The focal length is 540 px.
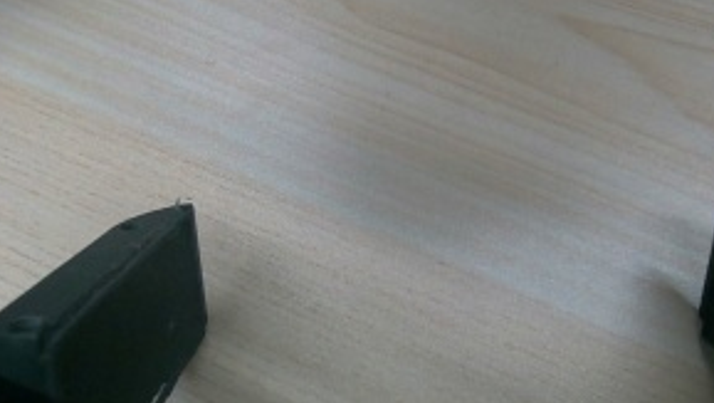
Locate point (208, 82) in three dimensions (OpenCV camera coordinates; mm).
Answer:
(-34, -27, 127)

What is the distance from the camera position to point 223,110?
12.3 centimetres

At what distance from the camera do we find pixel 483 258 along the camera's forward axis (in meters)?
0.103

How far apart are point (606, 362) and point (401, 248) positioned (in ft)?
0.140

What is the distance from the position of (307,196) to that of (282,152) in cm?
1.2

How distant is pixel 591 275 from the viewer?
100mm

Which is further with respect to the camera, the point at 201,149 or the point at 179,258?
the point at 201,149

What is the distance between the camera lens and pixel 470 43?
126 millimetres

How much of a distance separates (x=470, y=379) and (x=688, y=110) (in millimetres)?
78

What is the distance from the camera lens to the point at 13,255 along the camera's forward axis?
4.38 inches

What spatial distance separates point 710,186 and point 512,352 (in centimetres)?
5.6

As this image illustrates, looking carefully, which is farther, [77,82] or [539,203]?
[77,82]

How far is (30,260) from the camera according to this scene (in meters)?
0.110

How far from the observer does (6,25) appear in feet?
0.457

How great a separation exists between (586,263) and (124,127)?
0.335ft

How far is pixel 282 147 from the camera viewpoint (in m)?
0.118

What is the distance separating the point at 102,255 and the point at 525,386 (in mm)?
70

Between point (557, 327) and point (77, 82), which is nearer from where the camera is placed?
point (557, 327)

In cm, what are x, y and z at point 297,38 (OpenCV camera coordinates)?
(-1.4, -4.0, 13.1)

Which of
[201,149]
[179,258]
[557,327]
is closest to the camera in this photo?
[179,258]

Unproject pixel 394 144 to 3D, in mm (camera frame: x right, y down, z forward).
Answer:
(8, -12, 116)

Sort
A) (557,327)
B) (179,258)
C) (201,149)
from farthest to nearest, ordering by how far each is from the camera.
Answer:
(201,149), (557,327), (179,258)

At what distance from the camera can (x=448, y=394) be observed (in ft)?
0.305
